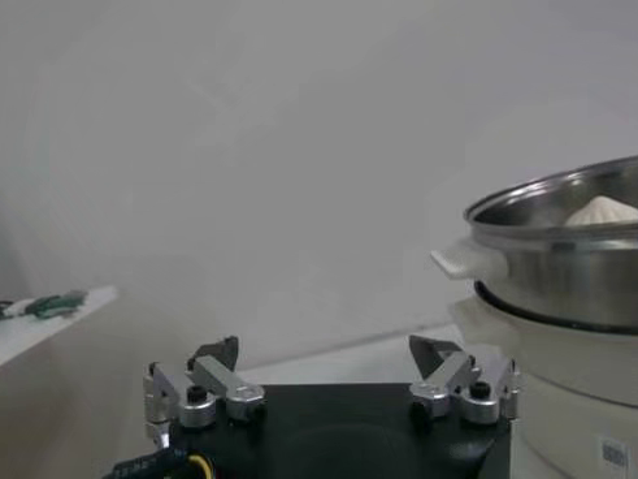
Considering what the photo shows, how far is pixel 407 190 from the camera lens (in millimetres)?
673

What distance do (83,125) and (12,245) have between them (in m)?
0.253

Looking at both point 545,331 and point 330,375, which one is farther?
point 330,375

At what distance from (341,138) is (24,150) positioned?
0.537 m

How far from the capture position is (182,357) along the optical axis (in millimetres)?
742

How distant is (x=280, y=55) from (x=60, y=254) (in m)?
0.504

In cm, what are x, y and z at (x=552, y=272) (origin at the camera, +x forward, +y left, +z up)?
(29.9, -16.1, -2.3)

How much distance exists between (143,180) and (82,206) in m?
0.120

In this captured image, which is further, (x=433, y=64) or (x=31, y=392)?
(x=31, y=392)

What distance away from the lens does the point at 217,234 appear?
70.4 centimetres

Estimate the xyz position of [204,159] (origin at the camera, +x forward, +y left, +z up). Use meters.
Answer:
(0.686, 0.186, 0.129)

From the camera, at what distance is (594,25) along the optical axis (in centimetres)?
61.9

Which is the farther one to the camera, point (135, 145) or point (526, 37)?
point (135, 145)

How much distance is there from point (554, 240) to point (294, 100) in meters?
0.473

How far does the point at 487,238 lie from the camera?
351 mm

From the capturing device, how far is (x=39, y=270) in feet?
2.401

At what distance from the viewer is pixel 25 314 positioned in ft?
1.822

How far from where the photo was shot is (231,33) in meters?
0.653

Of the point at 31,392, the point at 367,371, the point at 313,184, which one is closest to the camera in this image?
the point at 367,371

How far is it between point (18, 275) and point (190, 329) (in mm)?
326

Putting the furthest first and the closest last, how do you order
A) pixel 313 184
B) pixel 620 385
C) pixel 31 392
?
pixel 31 392 → pixel 313 184 → pixel 620 385

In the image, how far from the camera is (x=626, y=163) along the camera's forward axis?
1.544 feet

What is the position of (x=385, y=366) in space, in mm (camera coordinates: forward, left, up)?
(621, -96, -184)
